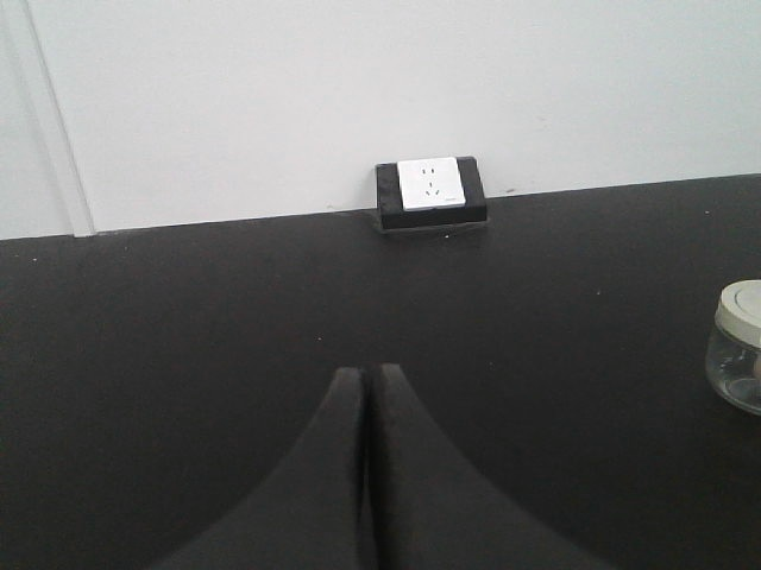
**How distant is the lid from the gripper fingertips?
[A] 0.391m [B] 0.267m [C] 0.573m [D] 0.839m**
[A]

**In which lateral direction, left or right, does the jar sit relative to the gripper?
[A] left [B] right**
[B]

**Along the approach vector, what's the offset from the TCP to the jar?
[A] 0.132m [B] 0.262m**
[B]

